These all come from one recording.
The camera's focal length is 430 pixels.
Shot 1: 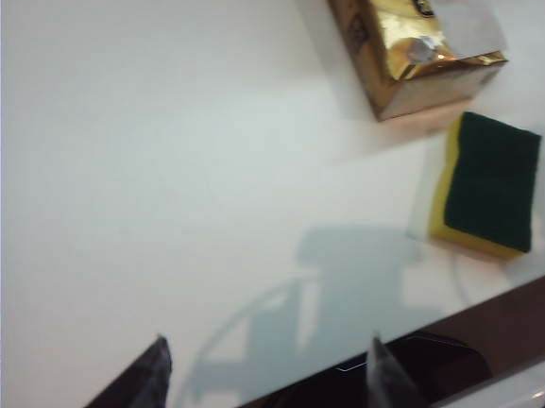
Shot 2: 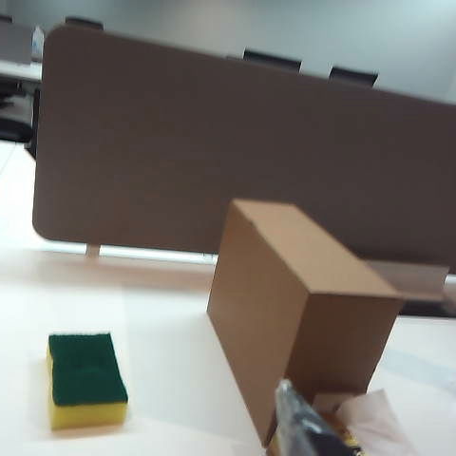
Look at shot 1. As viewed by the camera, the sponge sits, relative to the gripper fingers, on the right.
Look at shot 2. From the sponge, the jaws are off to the right as seen in the photo.
